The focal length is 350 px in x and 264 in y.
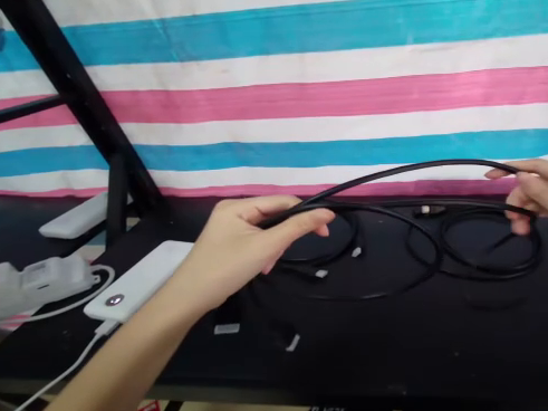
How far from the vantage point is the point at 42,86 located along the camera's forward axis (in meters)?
0.665

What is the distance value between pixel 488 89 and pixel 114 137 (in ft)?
2.065

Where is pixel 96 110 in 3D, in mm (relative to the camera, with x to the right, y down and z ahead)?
(-280, -210, 646)

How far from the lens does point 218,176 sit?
2.339ft

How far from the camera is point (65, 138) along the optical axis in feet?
2.447

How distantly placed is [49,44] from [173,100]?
0.182 metres

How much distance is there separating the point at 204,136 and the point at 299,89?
0.205 meters

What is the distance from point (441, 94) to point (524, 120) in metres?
0.139

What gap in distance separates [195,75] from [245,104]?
3.43 inches

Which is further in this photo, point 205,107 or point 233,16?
point 205,107

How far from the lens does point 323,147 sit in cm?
58.3

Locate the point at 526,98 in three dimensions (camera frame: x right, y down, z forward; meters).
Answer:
(0.351, -0.194, 0.397)

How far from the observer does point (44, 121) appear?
0.745 metres

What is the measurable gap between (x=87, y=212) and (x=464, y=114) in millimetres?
691

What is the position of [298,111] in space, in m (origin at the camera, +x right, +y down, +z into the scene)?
(0.036, -0.191, 0.529)

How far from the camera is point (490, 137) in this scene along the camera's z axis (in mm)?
469

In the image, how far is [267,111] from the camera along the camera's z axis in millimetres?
545

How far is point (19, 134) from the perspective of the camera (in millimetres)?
758

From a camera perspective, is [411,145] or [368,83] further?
[411,145]

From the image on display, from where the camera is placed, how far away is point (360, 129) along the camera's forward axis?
52.4cm
